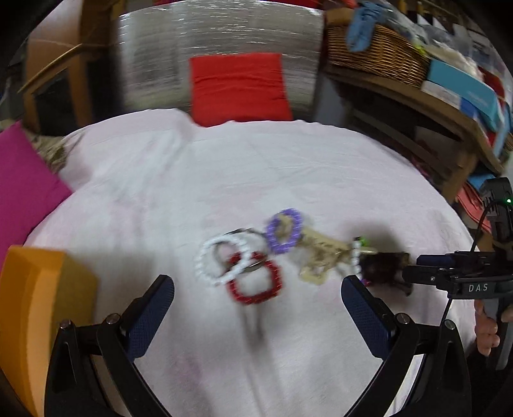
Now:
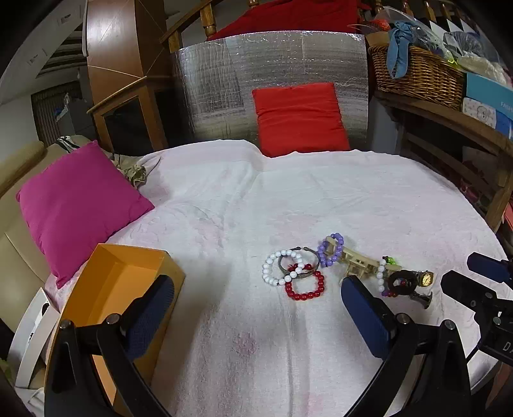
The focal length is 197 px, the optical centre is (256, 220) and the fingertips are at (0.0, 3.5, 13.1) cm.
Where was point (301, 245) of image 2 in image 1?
[244, 226]
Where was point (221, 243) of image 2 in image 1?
[142, 229]
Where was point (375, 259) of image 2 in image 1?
[344, 240]
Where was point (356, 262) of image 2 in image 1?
[320, 246]
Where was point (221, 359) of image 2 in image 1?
[163, 396]
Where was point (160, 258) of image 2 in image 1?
[60, 261]
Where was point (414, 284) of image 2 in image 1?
[393, 269]
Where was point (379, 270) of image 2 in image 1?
[354, 255]
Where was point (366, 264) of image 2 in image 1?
[335, 248]
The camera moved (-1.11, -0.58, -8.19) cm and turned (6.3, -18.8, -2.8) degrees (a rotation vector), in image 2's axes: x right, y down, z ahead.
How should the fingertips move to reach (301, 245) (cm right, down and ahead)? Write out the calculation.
Match in image 1: (244, 226)
Lens distortion: small
Without the rotation = (244, 226) rotated by (-6.3, 18.8, 2.8) degrees = (309, 250)
Shift in x = 309 − 301 = 8 px, too small to triangulate
Depth ≈ 32.0 cm
Right of the camera ≈ 7.5 cm
Down from the camera ≈ 4.2 cm
Offset = (right, down, depth) − fingertips = (7.5, 4.2, 32.0) − (0.0, 3.5, 13.1) = (7.5, 0.7, 18.9) cm
Between the fingers? no
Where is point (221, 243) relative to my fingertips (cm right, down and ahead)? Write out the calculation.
Match in image 1: (142, 229)
Lens distortion: too large to triangulate
Depth ≈ 35.6 cm
Right of the camera = (x − centre x) × depth / focal length = (221 − 256) × 35.6 / 197 = -6.3 cm
Down from the camera = (y − centre y) × depth / focal length = (243 − 220) × 35.6 / 197 = 4.2 cm
Offset = (right, down, depth) − fingertips = (-6.3, 4.2, 35.6) − (0.0, 3.5, 13.1) = (-6.3, 0.7, 22.5) cm
Between the fingers? no
